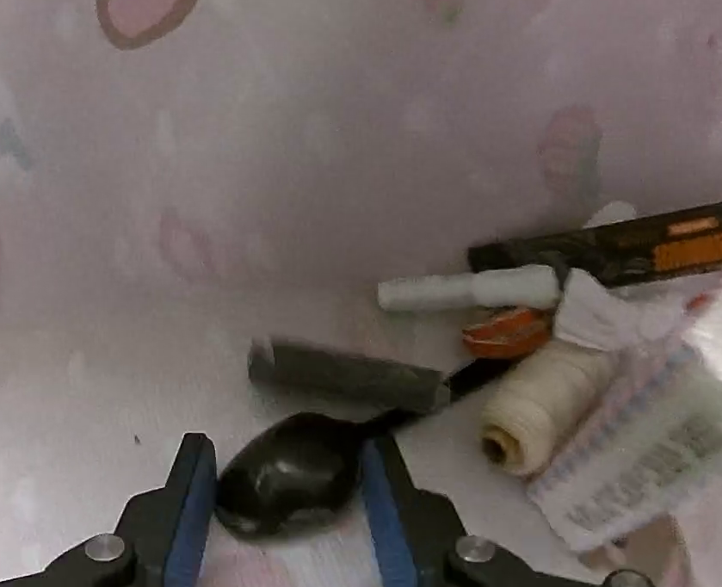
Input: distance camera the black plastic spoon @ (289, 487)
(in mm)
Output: 118 millimeters
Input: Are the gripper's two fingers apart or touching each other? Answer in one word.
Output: Apart
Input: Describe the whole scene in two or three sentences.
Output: A gripper with blue-lined fingers reaches in from the bottom, with the bowl of a black spoon between its fingers. A dark grey cylinder lies across the spoon's handle, and to the right are a spool of cream thread, a white tube, a printed packet and other small items. Everything rests on a pale pinkish cloth with faded printed shapes.
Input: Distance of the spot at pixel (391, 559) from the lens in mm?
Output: 89 millimeters
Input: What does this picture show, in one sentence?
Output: It shows a gripper over a patterned pale cloth, reaching towards a group of small household items.
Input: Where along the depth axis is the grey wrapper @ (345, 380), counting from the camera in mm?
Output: 132 millimeters
